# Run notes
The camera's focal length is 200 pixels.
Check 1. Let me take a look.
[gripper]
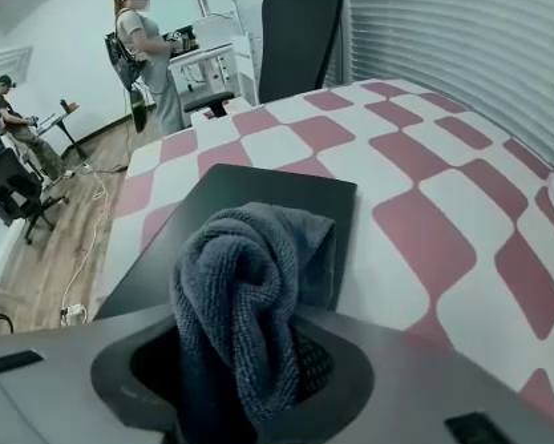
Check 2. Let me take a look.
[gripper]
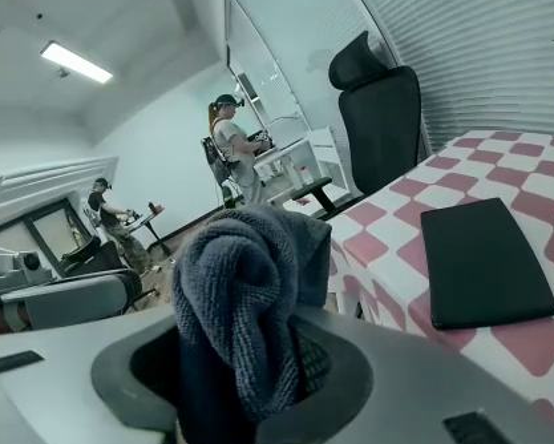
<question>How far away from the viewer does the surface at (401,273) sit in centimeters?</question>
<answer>That's 28 centimeters.</answer>
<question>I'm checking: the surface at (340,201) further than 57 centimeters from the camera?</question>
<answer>yes</answer>
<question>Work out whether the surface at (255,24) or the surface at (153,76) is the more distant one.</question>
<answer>It's the surface at (153,76).</answer>
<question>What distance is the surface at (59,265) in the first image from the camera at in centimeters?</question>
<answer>Close to 98 centimeters.</answer>
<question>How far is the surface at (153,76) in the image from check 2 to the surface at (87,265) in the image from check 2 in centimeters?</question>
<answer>My estimate is 344 centimeters.</answer>
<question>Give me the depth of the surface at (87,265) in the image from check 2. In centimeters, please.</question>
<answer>Maybe 118 centimeters.</answer>
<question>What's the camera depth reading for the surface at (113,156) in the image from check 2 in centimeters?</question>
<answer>Estimated at 281 centimeters.</answer>
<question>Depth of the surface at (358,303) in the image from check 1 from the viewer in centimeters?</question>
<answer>The surface at (358,303) in the image from check 1 sits about 13 centimeters away.</answer>
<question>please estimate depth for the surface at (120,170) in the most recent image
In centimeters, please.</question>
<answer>The camera is 298 centimeters from the surface at (120,170) in the most recent image.</answer>
